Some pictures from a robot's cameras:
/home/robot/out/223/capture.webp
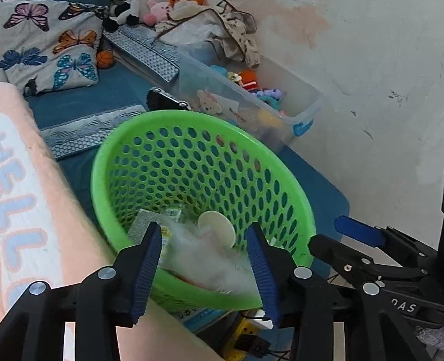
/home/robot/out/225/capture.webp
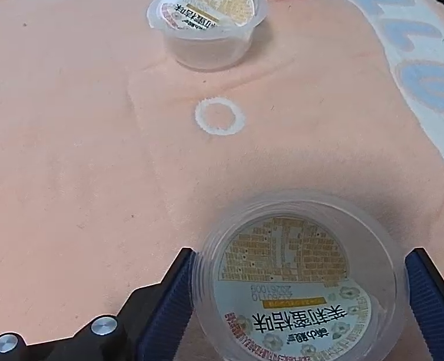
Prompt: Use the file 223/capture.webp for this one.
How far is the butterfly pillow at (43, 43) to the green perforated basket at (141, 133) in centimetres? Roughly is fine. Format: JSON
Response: {"answer_cm": 87}

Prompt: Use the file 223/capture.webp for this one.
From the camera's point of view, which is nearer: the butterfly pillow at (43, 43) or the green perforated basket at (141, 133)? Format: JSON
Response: {"answer": "green perforated basket"}

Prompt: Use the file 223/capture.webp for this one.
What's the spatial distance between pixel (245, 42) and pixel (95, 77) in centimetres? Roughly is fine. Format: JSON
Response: {"answer_cm": 62}

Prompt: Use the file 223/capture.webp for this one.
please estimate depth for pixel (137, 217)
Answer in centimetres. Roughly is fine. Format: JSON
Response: {"answer_cm": 40}

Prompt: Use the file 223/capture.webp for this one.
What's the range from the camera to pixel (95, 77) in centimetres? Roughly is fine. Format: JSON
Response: {"answer_cm": 82}

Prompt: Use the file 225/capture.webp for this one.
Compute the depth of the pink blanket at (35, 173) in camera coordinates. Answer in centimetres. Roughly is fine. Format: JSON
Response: {"answer_cm": 17}

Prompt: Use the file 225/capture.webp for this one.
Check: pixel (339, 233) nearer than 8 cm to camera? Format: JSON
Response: {"answer": false}

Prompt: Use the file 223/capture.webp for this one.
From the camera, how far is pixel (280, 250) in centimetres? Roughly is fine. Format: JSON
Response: {"answer_cm": 10}

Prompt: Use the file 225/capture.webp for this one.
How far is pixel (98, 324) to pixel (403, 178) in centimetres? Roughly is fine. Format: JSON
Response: {"answer_cm": 15}

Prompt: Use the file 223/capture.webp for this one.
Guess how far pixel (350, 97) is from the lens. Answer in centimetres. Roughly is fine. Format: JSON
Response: {"answer_cm": 68}

